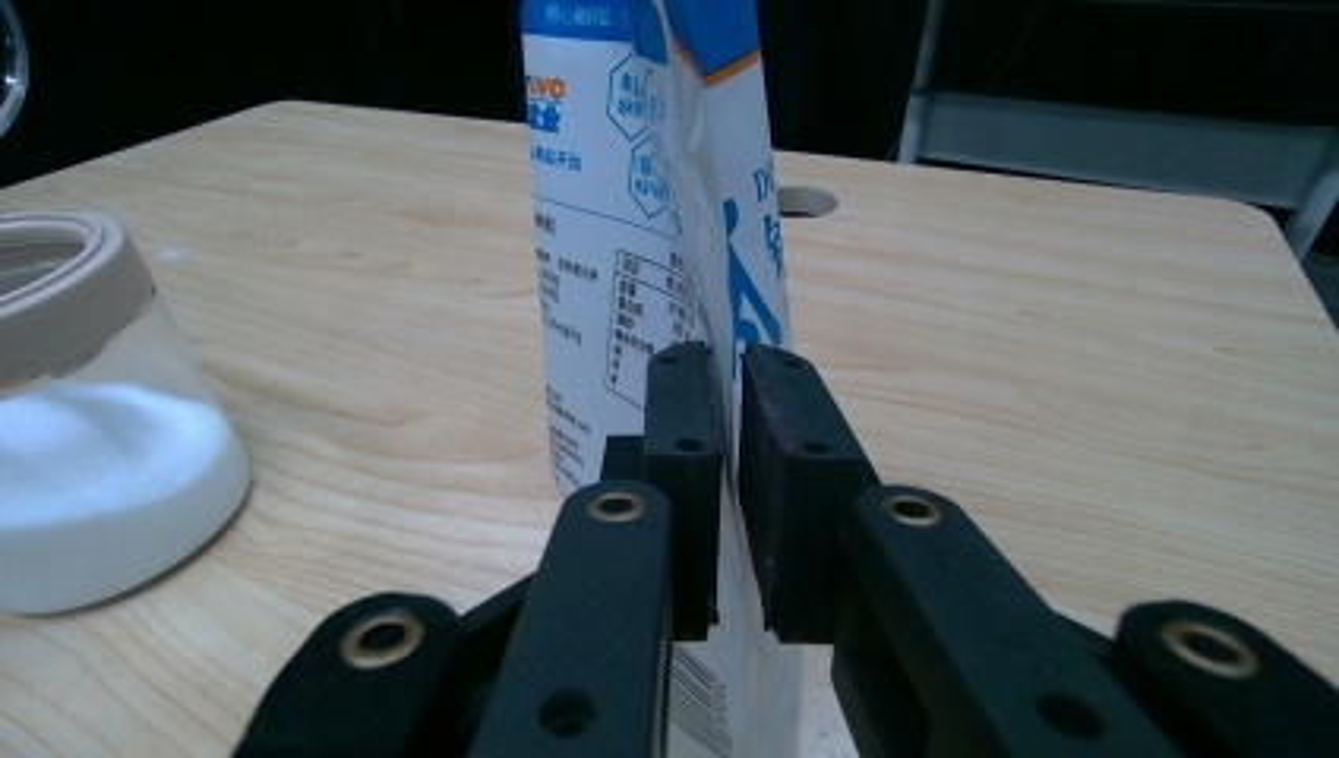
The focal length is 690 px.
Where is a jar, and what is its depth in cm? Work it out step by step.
Position in the image: (124, 459)
Opposite edges: (124, 235), (124, 589)
Span in pixels = 589 - 235 = 354 px
Actual span ≈ 10.2 cm
Depth = focal length · actual span / span in pixels = 690 · 10.2 / 354 = 19.9 cm
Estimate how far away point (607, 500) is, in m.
0.072
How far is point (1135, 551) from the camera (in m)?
0.201
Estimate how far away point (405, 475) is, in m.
0.240
